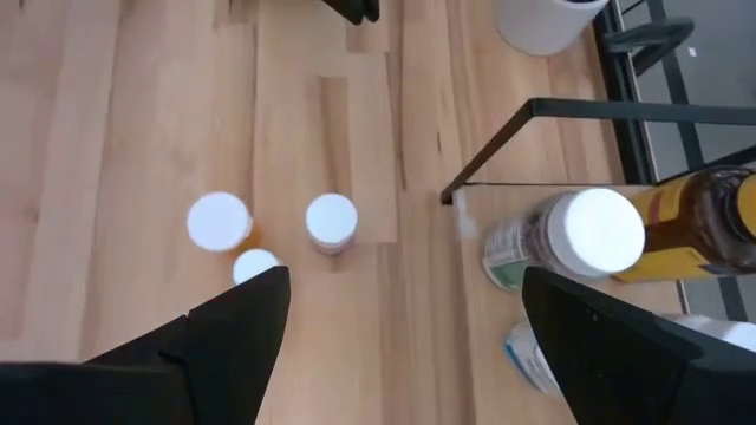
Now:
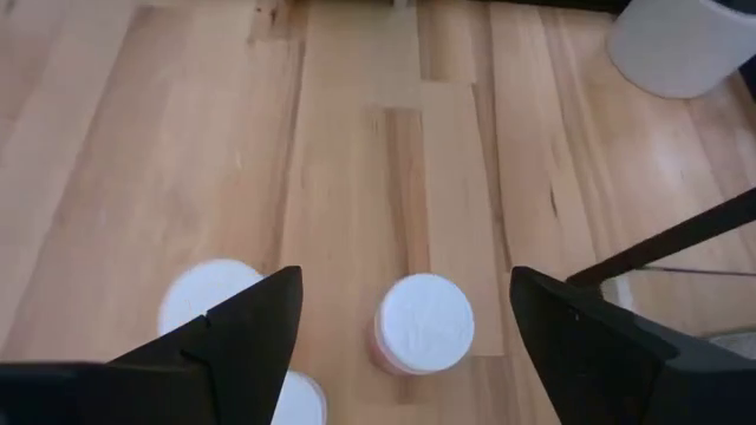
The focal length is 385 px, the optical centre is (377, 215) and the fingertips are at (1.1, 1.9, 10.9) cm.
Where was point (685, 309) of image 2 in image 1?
[497, 210]
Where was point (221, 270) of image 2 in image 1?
[216, 201]
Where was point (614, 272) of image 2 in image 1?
[454, 188]
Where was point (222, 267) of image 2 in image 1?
[216, 198]
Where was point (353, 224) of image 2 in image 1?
[300, 165]
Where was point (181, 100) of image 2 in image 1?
[170, 79]
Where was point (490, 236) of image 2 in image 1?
[393, 168]
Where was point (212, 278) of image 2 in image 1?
[210, 207]
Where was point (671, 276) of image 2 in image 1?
[491, 188]
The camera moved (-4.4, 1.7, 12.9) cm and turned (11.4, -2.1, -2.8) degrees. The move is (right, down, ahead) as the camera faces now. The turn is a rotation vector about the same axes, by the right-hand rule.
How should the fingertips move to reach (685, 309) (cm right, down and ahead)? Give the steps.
In image 1: (497, 210)
Lens distortion: small
With the camera's turn undone = (497, 210) rotated by (-11.4, 2.1, 2.8) degrees = (513, 294)
Shift in x = 513 - 685 = -172 px
Pixels from centre = 513 - 377 = 136 px
Depth = (focal length * move right - pixels from centre * move ahead) / shift = (385 * (-4.4) - 136 * 12.9) / (-172) = (-1694 - 1754.4) / (-172) = -3448.4 / (-172) = 20.0 cm
Right of the camera ≈ 16.2 cm
Down from the camera ≈ 5.0 cm
From the fingertips = (right, down, depth) - fingertips = (16.2, 5.0, 20.0) - (1.1, 1.9, 10.9) = (15.1, 3.1, 9.1) cm
If I closed now, would that point be between the fingertips? no
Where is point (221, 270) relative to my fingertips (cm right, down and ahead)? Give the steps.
In image 1: (216, 201)
Lens distortion: small
With the camera's turn undone = (216, 201) rotated by (-11.4, 2.1, 2.8) degrees = (230, 270)
Shift in x = 230 - 221 = 9 px, too small to triangulate
Depth by eye ≈ 16.2 cm
Right of the camera = (x - centre x) * depth / focal length = (221 - 377) * 16.2 / 385 = -6.6 cm
Down from the camera = (y - centre y) * depth / focal length = (270 - 215) * 16.2 / 385 = 2.3 cm
From the fingertips = (right, down, depth) - fingertips = (-6.6, 2.3, 16.2) - (1.1, 1.9, 10.9) = (-7.7, 0.4, 5.3) cm
If I closed now, would that point be between the fingertips? no
